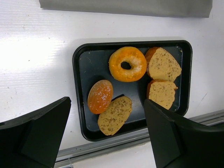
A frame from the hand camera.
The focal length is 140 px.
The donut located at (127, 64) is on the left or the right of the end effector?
Right.
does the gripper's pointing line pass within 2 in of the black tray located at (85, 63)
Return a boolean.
False
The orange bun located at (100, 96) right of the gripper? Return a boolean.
False
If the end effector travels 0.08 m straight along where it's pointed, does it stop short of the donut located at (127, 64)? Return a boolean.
True
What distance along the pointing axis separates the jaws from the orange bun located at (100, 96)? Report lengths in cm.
About 9.1 cm.
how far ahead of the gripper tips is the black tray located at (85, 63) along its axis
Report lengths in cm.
About 16.2 cm.
